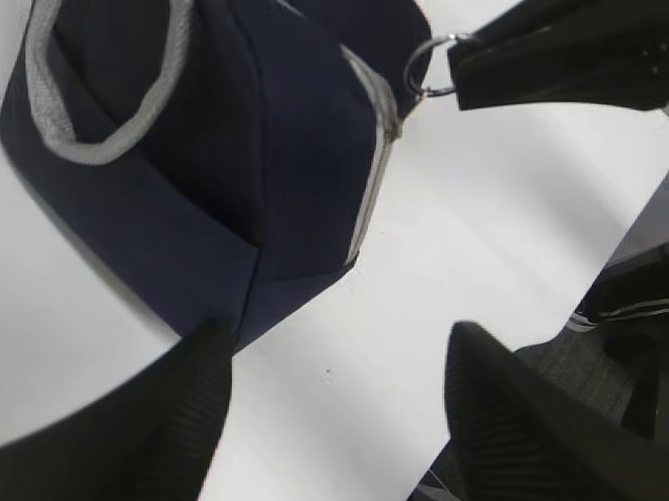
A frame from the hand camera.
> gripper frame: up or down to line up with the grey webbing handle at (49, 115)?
For pointing at the grey webbing handle at (49, 115), the required vertical shift in the gripper's frame is up.
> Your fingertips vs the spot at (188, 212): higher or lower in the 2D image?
The fingertips are lower in the 2D image.
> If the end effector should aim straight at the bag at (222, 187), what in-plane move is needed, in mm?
Shift it 54 mm to the left and 8 mm up.
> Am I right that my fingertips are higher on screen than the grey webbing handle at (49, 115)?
No.
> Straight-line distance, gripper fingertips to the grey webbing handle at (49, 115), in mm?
The gap is 242 mm.
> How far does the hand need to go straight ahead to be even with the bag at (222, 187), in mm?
I'd say 125 mm.
